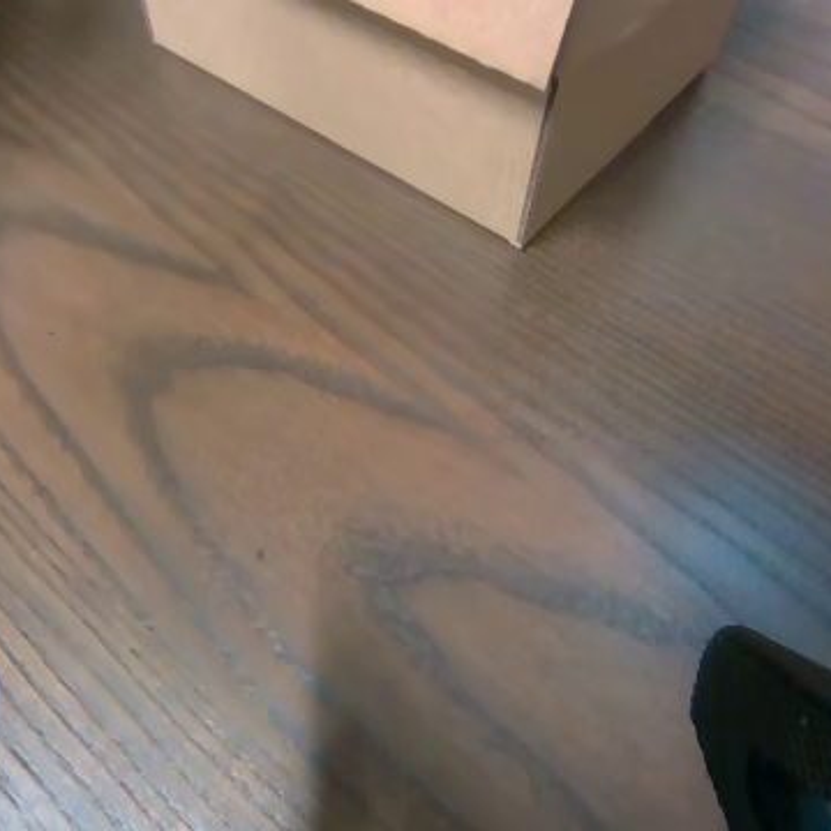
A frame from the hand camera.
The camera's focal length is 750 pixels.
> Tell the distance of the fingers tips to the box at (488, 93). Reply in plain English.
It's 178 mm.
